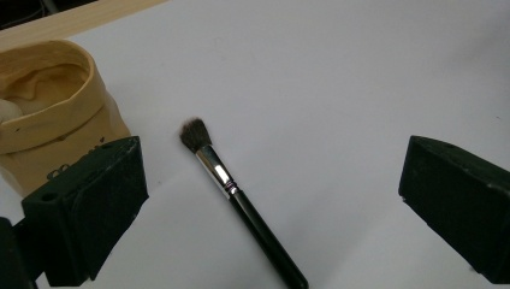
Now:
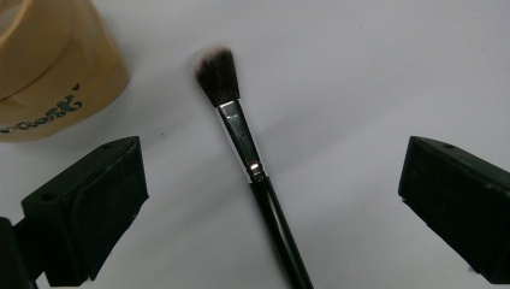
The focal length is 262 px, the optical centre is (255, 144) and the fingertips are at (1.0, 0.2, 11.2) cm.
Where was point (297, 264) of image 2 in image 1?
[283, 257]
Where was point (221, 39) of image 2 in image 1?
[196, 115]
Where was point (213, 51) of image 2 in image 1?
[189, 119]
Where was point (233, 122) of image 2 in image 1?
[208, 157]
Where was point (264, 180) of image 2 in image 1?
[239, 193]
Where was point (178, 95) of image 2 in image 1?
[169, 154]
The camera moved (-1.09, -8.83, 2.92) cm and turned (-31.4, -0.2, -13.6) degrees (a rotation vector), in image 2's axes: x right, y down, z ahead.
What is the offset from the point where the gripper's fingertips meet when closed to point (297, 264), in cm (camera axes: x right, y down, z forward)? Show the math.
Same point in image 1: (283, 257)
Lens distortion: small
With the camera's turn undone = (283, 257) rotated by (31.4, 0.2, 13.6) degrees = (273, 111)
Parallax in y = 111 - 264 = -153 px
Pixels from centre = 111 - 144 = -33 px
Depth = (focal length · move down - pixels from centre · move ahead) / parallax = (262 · (-8.83) - (-33) · 2.92) / (-153) = (-2313.46 - (-96.36)) / (-153) = -2217.1 / (-153) = 14.5 cm
Right of the camera = (x - centre x) · depth / focal length = (297 - 255) · 14.5 / 262 = 2.3 cm
Down from the camera = (y - centre y) · depth / focal length = (264 - 144) · 14.5 / 262 = 6.6 cm
From the fingertips = (right, down, depth) - fingertips = (2.3, 6.6, 14.5) - (1.0, 0.2, 11.2) = (1.3, 6.4, 3.3) cm
Would closing now pinch that exact spot? no
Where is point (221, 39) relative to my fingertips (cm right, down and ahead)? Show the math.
Same point in image 1: (196, 115)
Lens distortion: small
With the camera's turn undone = (196, 115) rotated by (31.4, 0.2, 13.6) degrees = (212, -76)
Parallax in y = -76 - 39 = -115 px
Pixels from centre = -76 - 144 = -220 px
Depth = (focal length · move down - pixels from centre · move ahead) / parallax = (262 · (-8.83) - (-220) · 2.92) / (-115) = (-2313.46 - (-642.4)) / (-115) = -1671.06 / (-115) = 14.5 cm
Right of the camera = (x - centre x) · depth / focal length = (221 - 255) · 14.5 / 262 = -1.9 cm
Down from the camera = (y - centre y) · depth / focal length = (39 - 144) · 14.5 / 262 = -5.8 cm
From the fingertips = (right, down, depth) - fingertips = (-1.9, -5.8, 14.5) - (1.0, 0.2, 11.2) = (-2.9, -6.0, 3.3) cm
Would closing now pinch that exact spot? no
